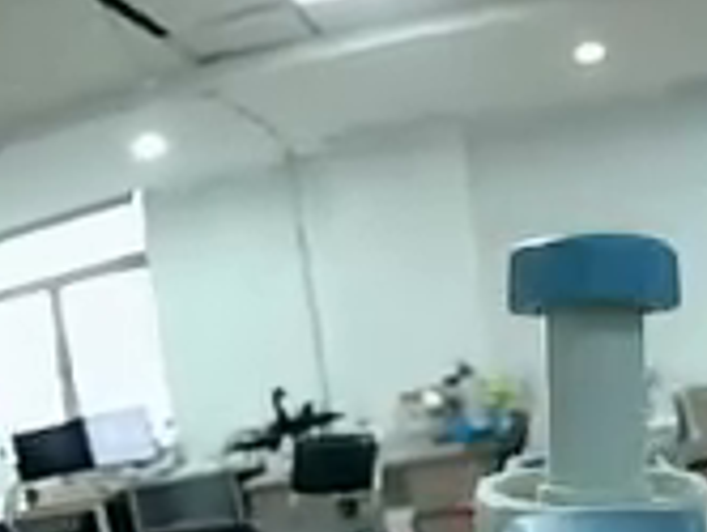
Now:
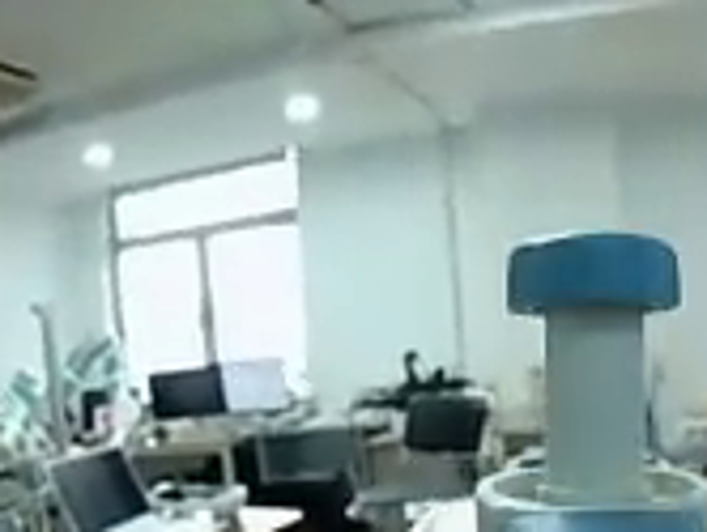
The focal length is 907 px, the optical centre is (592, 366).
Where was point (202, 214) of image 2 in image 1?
[52, 265]
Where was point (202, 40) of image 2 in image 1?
[49, 83]
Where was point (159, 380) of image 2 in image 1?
[23, 441]
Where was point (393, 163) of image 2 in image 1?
[243, 198]
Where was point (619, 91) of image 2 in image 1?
[467, 108]
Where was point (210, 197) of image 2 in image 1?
[59, 247]
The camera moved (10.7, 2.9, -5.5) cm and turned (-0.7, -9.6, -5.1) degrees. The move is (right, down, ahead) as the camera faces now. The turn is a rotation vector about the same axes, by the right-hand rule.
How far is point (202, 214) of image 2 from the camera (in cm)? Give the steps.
In image 1: (52, 265)
Lens distortion: too large to triangulate
Estimated depth ~ 557.4 cm
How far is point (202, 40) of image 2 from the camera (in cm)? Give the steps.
In image 1: (49, 83)
Lens distortion: too large to triangulate
Estimated depth ~ 362.3 cm
